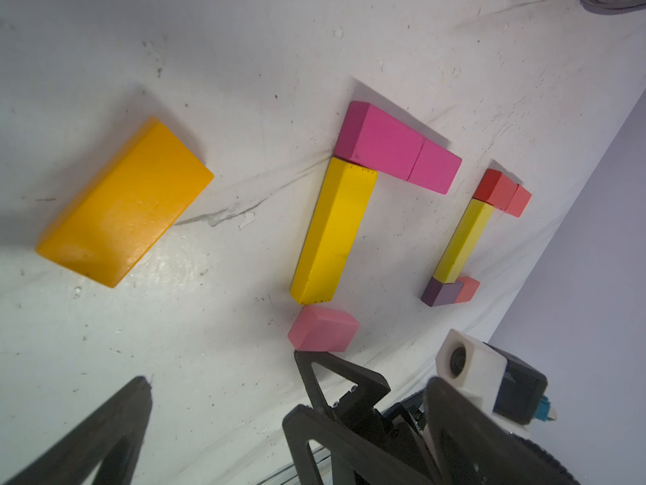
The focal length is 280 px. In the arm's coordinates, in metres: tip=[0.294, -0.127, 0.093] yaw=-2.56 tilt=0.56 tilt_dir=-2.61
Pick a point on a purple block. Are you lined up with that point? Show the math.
Purple block: at (439, 293)
Going straight down, the gripper lands at: (218, 276)
Offset right in the picture ≈ 0.235 m
Offset up in the picture ≈ -0.107 m
Picture right, in the arm's axes = (cos(yaw), sin(yaw)) = (cos(-2.56), sin(-2.56)) = (-0.836, -0.549)
Picture up, in the arm's axes = (-sin(yaw), cos(yaw)) = (0.549, -0.836)
Move = offset right × picture right + offset up × picture up = 0.235 × (-0.836, -0.549) + (-0.107) × (0.549, -0.836) = (-0.255, -0.040) m
Goal = tip + move = (0.294, -0.127) + (-0.255, -0.040) = (0.039, -0.167) m
Distance to move = √((-0.255)² + (-0.040)²) = 0.258 m
Lined up (within 0.02 m)? 0.258 ≥ 0.02, so no
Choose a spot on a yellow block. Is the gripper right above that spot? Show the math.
Yellow block: at (135, 198)
Going straight down, the gripper lands at: (218, 276)
Offset right in the picture ≈ -0.028 m
Offset up in the picture ≈ 0.053 m
Picture right, in the arm's axes = (cos(yaw), sin(yaw)) = (cos(-2.56), sin(-2.56)) = (-0.836, -0.549)
Picture up, in the arm's axes = (-sin(yaw), cos(yaw)) = (0.549, -0.836)
Move = offset right × picture right + offset up × picture up = -0.028 × (-0.836, -0.549) + 0.053 × (0.549, -0.836) = (0.053, -0.029) m
Goal = tip + move = (0.294, -0.127) + (0.053, -0.029) = (0.347, -0.156) m
Distance to move = √(0.053² + (-0.029)²) = 0.060 m
Lined up (within 0.02 m)? 0.060 ≥ 0.02, so no
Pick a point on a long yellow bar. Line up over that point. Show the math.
Long yellow bar: at (477, 213)
Going straight down, the gripper lands at: (218, 276)
Offset right in the picture ≈ 0.263 m
Offset up in the picture ≈ -0.024 m (measured parallel to the ground, though from here the point appears above the landing spot)
Picture right, in the arm's axes = (cos(yaw), sin(yaw)) = (cos(-2.56), sin(-2.56)) = (-0.836, -0.549)
Picture up, in the arm's axes = (-sin(yaw), cos(yaw)) = (0.549, -0.836)
Move = offset right × picture right + offset up × picture up = 0.263 × (-0.836, -0.549) + (-0.024) × (0.549, -0.836) = (-0.233, -0.124) m
Goal = tip + move = (0.294, -0.127) + (-0.233, -0.124) = (0.061, -0.251) m
Distance to move = √((-0.233)² + (-0.124)²) = 0.264 m
Lined up before moving (within 0.02 m)? 0.264 ≥ 0.02, so no
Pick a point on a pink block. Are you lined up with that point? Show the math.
Pink block: at (322, 330)
Going straight down, the gripper lands at: (218, 276)
Offset right in the picture ≈ 0.068 m
Offset up in the picture ≈ -0.068 m
Picture right, in the arm's axes = (cos(yaw), sin(yaw)) = (cos(-2.56), sin(-2.56)) = (-0.836, -0.549)
Picture up, in the arm's axes = (-sin(yaw), cos(yaw)) = (0.549, -0.836)
Move = offset right × picture right + offset up × picture up = 0.068 × (-0.836, -0.549) + (-0.068) × (0.549, -0.836) = (-0.094, 0.020) m
Goal = tip + move = (0.294, -0.127) + (-0.094, 0.020) = (0.200, -0.107) m
Distance to move = √((-0.094)² + 0.020²) = 0.096 m
Lined up (within 0.02 m)? 0.096 ≥ 0.02, so no
